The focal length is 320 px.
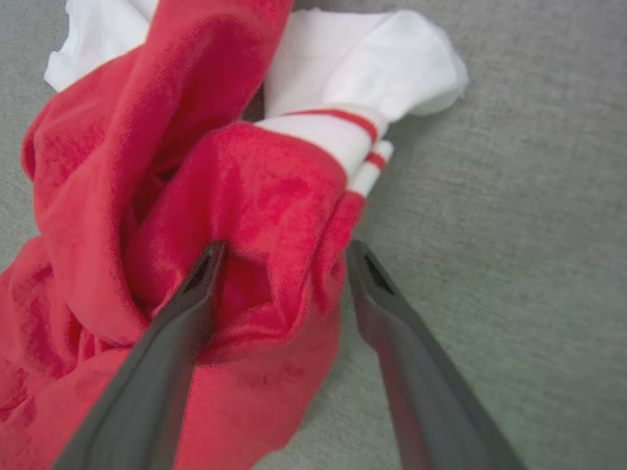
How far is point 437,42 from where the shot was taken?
0.104m

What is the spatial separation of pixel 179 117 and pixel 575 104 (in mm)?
129

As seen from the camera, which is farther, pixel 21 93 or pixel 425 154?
pixel 21 93

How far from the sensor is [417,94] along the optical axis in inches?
4.07

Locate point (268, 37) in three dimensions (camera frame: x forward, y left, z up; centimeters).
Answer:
(10.3, 1.5, 6.6)

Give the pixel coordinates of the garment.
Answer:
[87, 196]

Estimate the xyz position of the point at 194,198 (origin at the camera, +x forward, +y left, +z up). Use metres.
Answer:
(0.098, 0.038, 0.012)

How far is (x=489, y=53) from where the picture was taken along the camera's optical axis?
114 millimetres

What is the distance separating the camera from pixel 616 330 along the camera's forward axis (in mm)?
100

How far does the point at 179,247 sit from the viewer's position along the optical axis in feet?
0.329

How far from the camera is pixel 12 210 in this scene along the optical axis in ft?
0.553

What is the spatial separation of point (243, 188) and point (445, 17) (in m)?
0.099

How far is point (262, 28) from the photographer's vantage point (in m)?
0.100

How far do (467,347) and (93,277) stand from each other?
0.125 m

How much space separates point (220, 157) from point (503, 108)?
0.095 m

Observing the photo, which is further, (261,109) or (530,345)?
(261,109)

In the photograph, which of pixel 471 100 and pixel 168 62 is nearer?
pixel 168 62

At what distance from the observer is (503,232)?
0.108m
